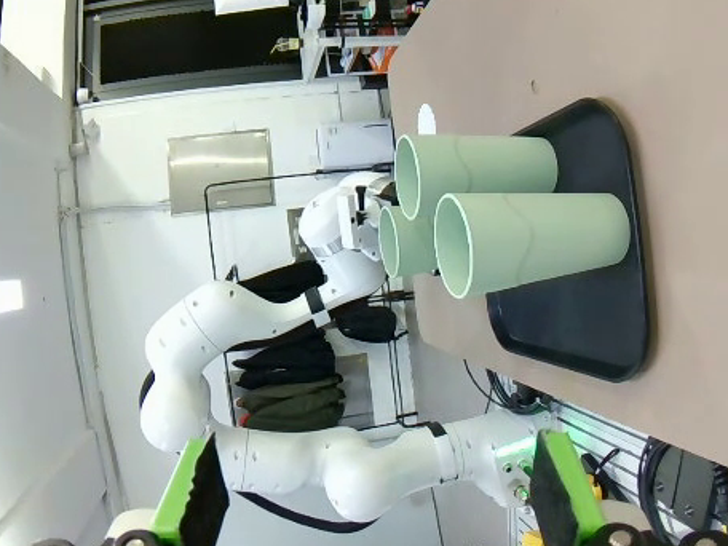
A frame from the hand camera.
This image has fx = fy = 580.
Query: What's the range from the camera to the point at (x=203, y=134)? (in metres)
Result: approx. 4.11 m
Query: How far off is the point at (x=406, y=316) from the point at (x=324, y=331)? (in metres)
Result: approx. 0.60 m
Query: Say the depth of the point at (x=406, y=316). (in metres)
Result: approx. 4.20 m
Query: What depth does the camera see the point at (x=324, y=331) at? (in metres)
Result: approx. 4.14 m
